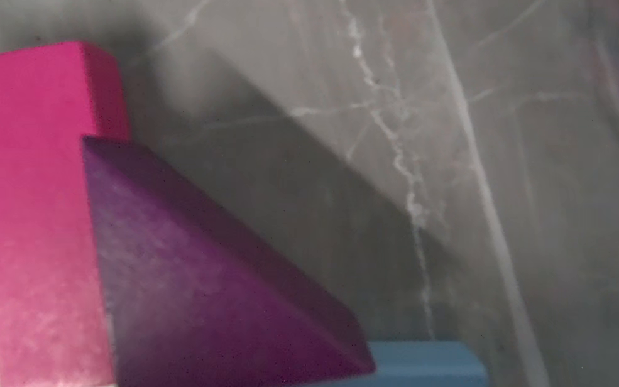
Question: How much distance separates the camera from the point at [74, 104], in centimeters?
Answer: ~6.8 cm

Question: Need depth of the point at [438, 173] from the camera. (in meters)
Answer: ~0.094 m

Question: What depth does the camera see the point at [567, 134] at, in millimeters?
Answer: ~97 mm

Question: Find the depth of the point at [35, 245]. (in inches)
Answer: ~2.7 in

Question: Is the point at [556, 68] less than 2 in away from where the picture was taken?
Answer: Nope

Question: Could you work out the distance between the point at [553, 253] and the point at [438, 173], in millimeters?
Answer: ~31 mm

